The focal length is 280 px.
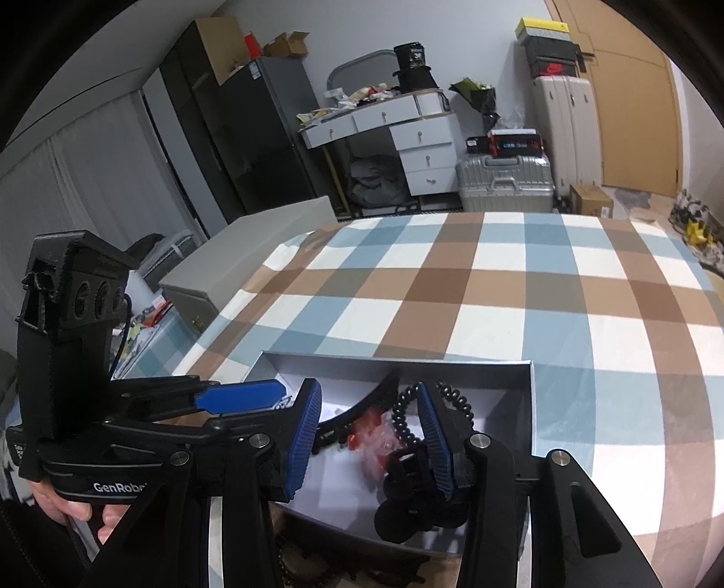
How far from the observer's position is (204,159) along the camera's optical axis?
203.1cm

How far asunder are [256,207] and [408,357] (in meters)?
2.448

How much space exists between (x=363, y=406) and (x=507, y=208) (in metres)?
1.294

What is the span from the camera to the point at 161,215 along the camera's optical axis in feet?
7.540

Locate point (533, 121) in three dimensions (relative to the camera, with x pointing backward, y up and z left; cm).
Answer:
(-123.7, 123.7, -104.5)

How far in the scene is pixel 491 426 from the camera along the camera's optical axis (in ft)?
0.501

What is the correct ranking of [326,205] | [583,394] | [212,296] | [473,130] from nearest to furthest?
[583,394] → [212,296] → [326,205] → [473,130]

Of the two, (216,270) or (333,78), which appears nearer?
(216,270)

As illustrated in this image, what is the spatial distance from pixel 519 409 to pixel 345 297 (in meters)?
0.237

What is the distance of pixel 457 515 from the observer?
9.7cm

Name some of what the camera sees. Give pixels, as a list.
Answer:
- black band (362,405)
- black coiled hair tie (403,421)

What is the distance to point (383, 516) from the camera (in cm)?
10.9

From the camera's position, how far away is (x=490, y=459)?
6.6cm

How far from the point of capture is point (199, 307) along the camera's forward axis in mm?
469

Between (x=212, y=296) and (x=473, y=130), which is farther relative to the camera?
(x=473, y=130)

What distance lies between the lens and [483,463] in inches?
2.60

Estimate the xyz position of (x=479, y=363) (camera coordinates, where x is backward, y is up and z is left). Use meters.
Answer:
(-0.134, -0.025, -0.056)

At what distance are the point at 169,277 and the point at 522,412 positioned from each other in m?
0.794
